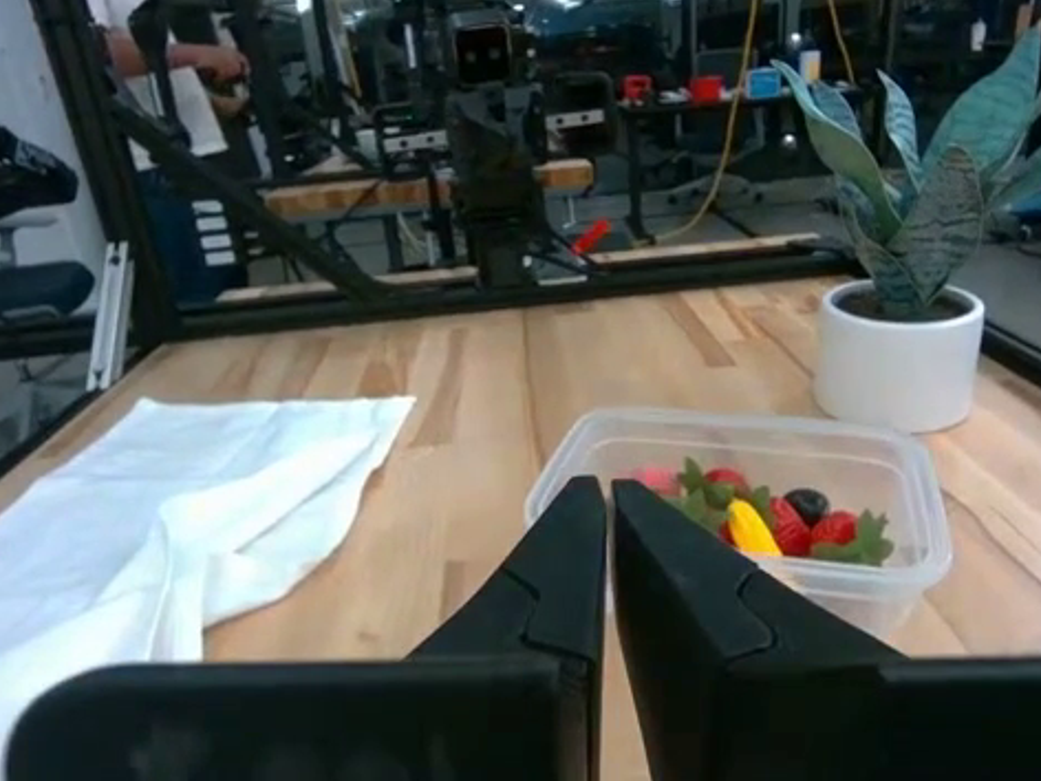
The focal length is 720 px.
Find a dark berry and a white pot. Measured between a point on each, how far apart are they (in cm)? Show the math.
Dark berry: pixel (810, 501), depth ~ 36.1 cm
White pot: pixel (894, 380), depth ~ 45.8 cm
Offset across the image ~ 10.8 cm
Depth offset = 45.8 - 36.1 = 9.7 cm
Total distance = sqrt(offset across the image**2 + depth offset**2) = sqrt(10.8**2 + 9.7**2) = 14.5 cm
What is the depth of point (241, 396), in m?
0.598
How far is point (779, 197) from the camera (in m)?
5.208
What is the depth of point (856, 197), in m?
0.445
